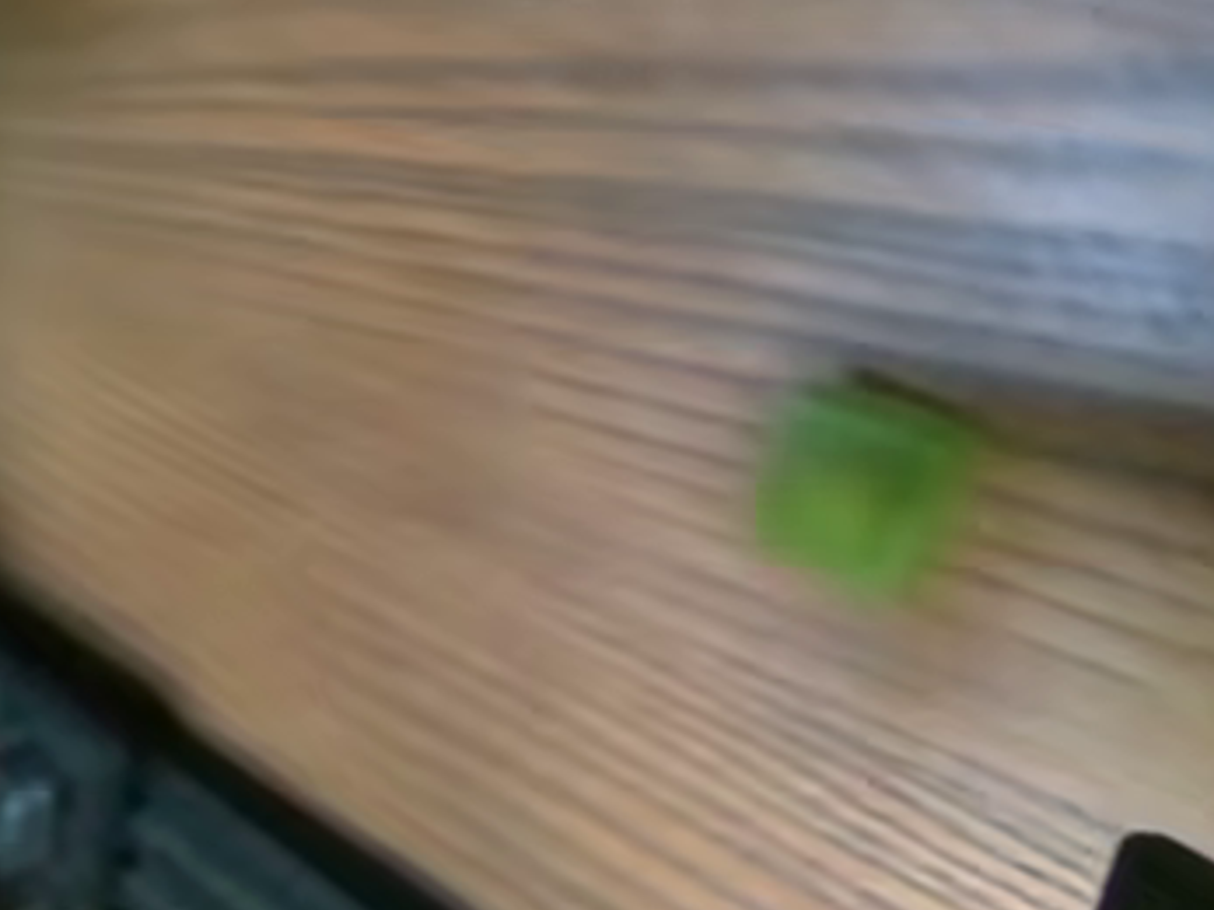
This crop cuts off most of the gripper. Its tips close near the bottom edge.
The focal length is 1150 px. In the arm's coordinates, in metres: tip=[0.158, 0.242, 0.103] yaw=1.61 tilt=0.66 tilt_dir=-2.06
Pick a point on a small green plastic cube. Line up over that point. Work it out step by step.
Small green plastic cube: pixel (869, 467)
Going straight down, the gripper lands at: (923, 623)
Offset right in the image ≈ -0.008 m
Offset up in the image ≈ 0.027 m
Image right, in the arm's axes = (cos(yaw), sin(yaw)) = (cos(1.61), sin(1.61)) = (-0.039, 0.999)
Image up, in the arm's axes = (-sin(yaw), cos(yaw)) = (-0.999, -0.039)
Move = offset right × image right + offset up × image up = -0.008 × (-0.039, 0.999) + 0.027 × (-0.999, -0.039) = (-0.027, -0.009) m
Goal = tip + move = (0.158, 0.242) + (-0.027, -0.009) = (0.131, 0.233) m
Length of the move = √((-0.027)² + (-0.009)²) = 0.028 m
Already lined up (within 0.02 m)? 0.028 ≥ 0.02, so no
